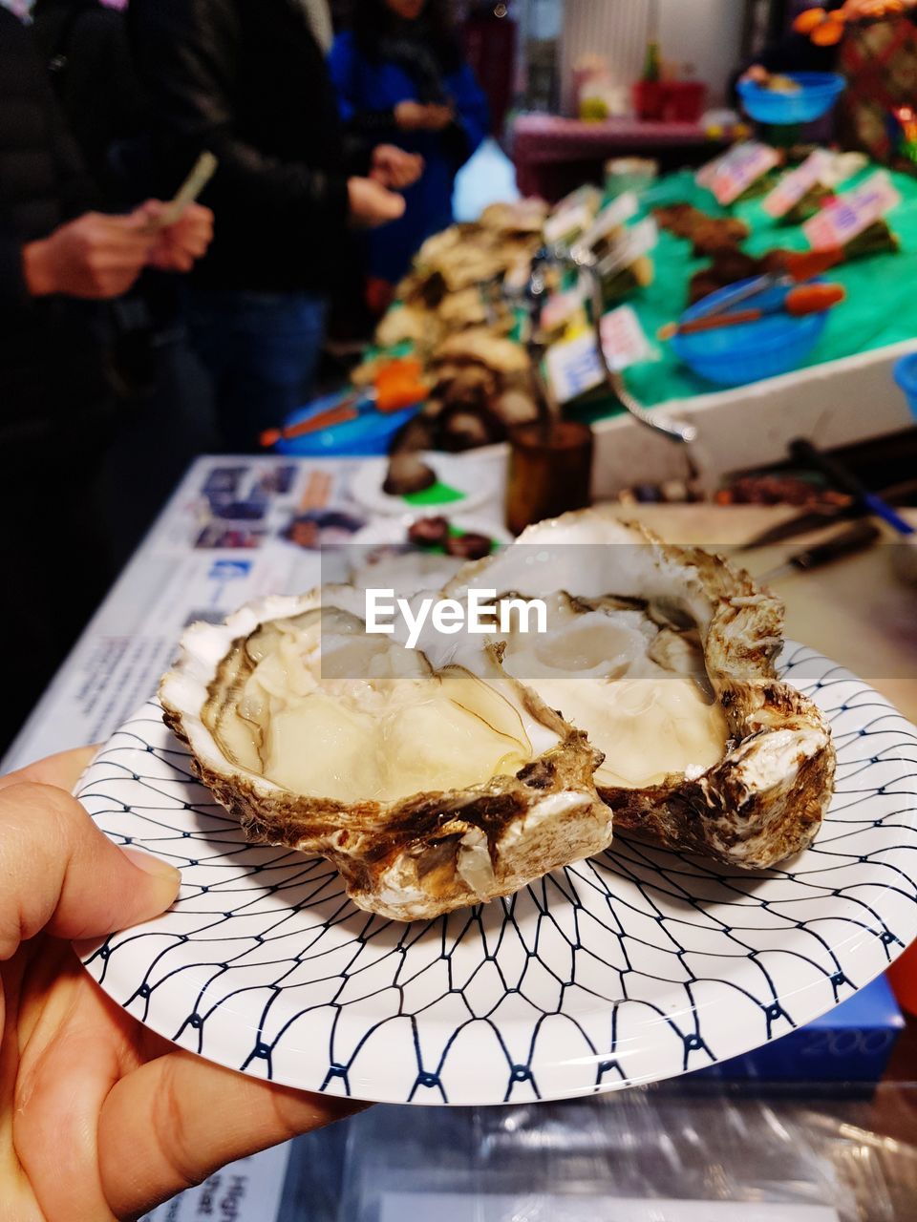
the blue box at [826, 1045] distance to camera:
31.7 centimetres
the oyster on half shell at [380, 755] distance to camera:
28.8 centimetres
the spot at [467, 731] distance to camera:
28.0 centimetres
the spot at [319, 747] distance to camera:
28.9 centimetres
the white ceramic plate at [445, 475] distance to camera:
66.0 centimetres
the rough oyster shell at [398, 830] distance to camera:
24.6 centimetres
